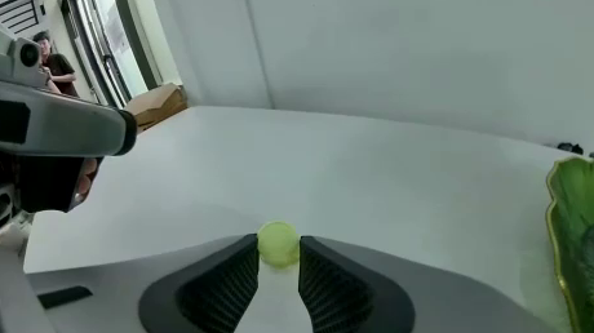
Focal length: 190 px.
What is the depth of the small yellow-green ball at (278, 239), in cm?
8.7
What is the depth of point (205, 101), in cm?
71.1
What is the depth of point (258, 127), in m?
0.391
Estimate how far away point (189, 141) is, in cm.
41.1
